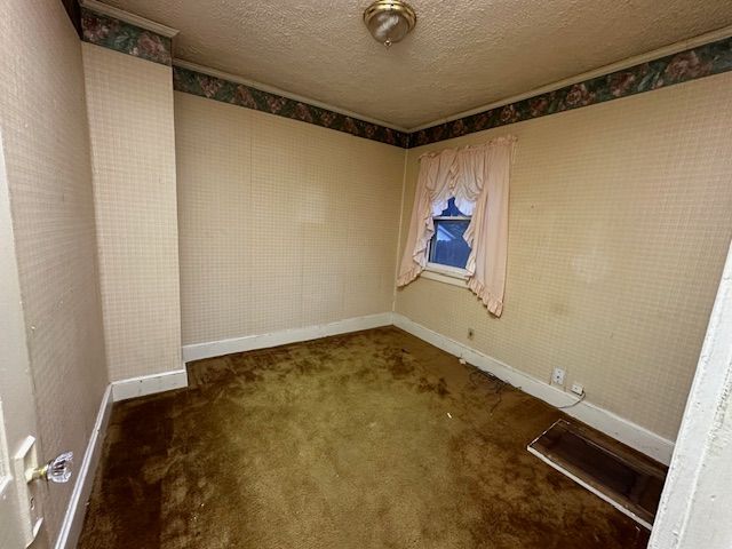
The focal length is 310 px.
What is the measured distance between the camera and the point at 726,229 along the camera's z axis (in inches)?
61.9

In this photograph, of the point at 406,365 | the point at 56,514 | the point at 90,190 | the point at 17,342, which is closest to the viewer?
the point at 17,342

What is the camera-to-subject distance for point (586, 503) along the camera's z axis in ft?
4.82

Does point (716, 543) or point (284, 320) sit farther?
point (284, 320)

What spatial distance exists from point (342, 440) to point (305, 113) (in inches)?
106

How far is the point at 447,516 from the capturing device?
1.37 m

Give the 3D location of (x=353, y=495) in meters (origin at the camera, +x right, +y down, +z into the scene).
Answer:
(-0.06, 1.04, 1.44)

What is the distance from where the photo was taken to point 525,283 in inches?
96.2

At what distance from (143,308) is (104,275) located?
30 cm

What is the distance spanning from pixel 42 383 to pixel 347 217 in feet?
8.49

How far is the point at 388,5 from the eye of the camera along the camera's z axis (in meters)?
1.49

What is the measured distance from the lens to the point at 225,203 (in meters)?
2.58

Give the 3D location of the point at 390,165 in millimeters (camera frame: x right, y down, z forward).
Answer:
(275, -1224, 3455)

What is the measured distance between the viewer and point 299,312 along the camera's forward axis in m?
3.12

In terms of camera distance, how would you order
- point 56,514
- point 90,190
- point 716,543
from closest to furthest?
point 716,543 → point 56,514 → point 90,190

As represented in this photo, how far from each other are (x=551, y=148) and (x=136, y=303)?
3.09 meters

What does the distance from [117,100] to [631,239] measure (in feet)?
10.5

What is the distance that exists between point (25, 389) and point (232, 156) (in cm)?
226

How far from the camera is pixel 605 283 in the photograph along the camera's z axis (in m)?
1.99

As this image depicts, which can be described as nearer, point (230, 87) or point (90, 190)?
point (90, 190)

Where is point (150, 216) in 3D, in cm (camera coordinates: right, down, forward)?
(-139, -37, 199)

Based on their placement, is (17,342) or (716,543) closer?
(716,543)

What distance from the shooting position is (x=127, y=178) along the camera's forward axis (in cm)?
190
